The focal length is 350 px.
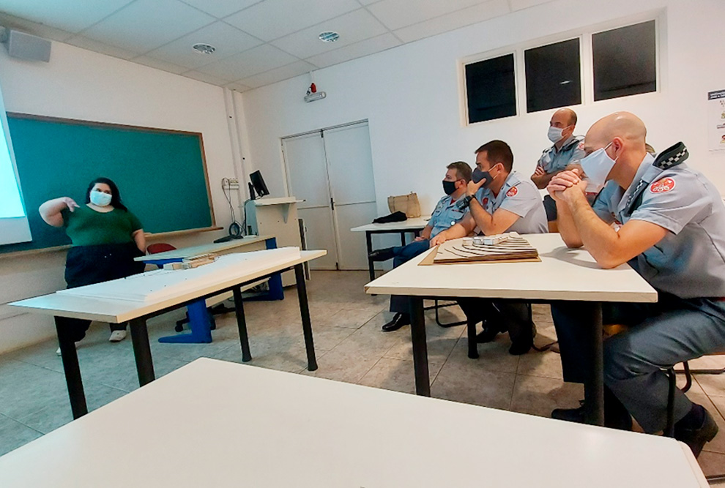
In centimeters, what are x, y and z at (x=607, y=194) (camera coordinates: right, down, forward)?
(103, -21, 149)

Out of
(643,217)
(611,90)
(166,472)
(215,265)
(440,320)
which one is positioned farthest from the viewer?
(611,90)

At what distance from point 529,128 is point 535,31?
94cm

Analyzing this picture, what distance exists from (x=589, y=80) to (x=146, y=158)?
4.75 metres

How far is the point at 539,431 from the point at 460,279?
721mm

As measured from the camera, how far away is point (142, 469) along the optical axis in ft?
1.46

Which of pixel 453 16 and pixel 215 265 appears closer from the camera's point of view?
pixel 215 265

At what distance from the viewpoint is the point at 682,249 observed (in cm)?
110

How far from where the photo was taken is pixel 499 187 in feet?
7.13

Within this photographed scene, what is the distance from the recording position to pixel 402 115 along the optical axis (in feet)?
14.2

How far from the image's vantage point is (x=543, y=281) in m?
1.03

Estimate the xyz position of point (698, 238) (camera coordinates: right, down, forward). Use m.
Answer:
(1.02, -0.02, 1.07)

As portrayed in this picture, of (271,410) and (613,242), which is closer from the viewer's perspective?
(271,410)

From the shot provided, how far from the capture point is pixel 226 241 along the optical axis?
147 inches

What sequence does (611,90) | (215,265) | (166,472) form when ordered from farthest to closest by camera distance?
(611,90), (215,265), (166,472)

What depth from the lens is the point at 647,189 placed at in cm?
110

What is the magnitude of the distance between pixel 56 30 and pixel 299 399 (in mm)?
4285

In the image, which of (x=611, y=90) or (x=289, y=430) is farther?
(x=611, y=90)

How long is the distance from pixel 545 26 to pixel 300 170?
11.2ft

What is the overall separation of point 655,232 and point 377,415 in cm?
103

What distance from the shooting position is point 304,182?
5.27m

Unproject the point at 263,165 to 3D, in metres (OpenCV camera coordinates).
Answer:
(-1.53, -1.21, 5.45)

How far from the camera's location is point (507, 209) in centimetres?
197
